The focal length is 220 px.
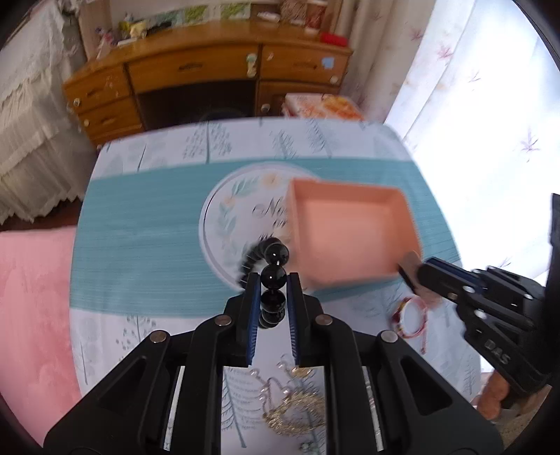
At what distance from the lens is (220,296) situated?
226mm

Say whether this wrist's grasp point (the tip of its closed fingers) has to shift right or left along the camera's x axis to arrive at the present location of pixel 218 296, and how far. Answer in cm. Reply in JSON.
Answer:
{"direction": "left", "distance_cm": 6.3}

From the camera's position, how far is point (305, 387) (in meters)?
0.183

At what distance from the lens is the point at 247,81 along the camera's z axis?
684mm

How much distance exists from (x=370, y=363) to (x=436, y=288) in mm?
98

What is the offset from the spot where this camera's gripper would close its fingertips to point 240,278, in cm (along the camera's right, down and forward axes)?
(-3.9, 3.2, 10.7)

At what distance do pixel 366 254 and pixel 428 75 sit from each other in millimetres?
517

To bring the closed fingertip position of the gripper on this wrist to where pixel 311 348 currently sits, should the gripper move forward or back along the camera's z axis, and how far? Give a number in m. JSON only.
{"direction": "back", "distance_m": 0.064}

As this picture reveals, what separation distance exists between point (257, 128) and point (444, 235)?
15.52 inches

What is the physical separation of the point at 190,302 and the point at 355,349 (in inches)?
8.15

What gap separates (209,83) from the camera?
663 millimetres

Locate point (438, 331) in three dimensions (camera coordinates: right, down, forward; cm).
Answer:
(24.3, 16.6, 21.7)

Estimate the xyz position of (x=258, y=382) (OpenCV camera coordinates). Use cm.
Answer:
(-1.8, 17.5, 18.3)

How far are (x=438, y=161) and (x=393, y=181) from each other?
0.202 metres

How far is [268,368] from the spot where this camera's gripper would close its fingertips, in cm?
14.0

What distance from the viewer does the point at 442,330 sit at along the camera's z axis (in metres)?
0.217

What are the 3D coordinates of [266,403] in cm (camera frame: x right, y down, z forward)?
(-0.9, 20.0, 17.0)

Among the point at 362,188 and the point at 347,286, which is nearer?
the point at 347,286

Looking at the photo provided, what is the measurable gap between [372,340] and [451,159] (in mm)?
491

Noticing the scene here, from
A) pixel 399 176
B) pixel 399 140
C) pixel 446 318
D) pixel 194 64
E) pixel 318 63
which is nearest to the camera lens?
pixel 446 318

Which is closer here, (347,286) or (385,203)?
(347,286)

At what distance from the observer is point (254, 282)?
0.110 metres

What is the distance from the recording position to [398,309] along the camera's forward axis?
23.3cm

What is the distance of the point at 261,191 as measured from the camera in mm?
299

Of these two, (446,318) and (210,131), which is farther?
(210,131)

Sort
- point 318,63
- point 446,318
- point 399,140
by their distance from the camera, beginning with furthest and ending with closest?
1. point 318,63
2. point 399,140
3. point 446,318

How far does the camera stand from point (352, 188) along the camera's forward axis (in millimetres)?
273
